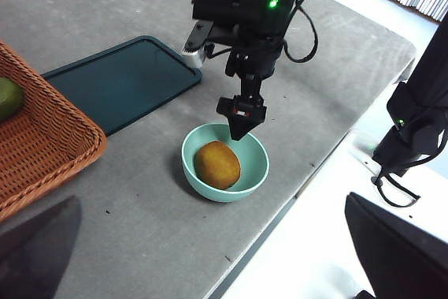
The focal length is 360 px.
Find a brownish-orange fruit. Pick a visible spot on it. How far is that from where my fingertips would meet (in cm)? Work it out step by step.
Where the fingertips would meet: at (217, 204), depth ≈ 12.3 cm
Brownish-orange fruit: at (218, 165), depth ≈ 47.9 cm
Forward = object depth - fingertip depth = 47.9 - 12.3 = 35.6 cm
Right of the fingertips ≈ 0.4 cm
Down from the fingertips ≈ 3.4 cm
Straight-line distance = √(forward² + right² + down²) = √(35.6² + 0.4² + 3.4²) = 35.8 cm
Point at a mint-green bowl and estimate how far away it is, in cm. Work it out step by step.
Pixel: (253, 165)
Opposite edges: (181, 146), (264, 181)
Size in pixels = √((264 - 181)² + (181 - 146)²) = 90 px
Real size ≈ 11.9 cm
Depth = focal length × real size / size in pixels = 360 × 11.9 / 90 = 47.6 cm
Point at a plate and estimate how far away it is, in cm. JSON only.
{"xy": [122, 83], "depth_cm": 61.0}
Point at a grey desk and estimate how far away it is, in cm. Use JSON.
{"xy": [146, 235], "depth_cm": 43.4}
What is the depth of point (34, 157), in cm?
46.6
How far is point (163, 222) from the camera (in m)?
0.449
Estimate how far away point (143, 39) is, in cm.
70.6
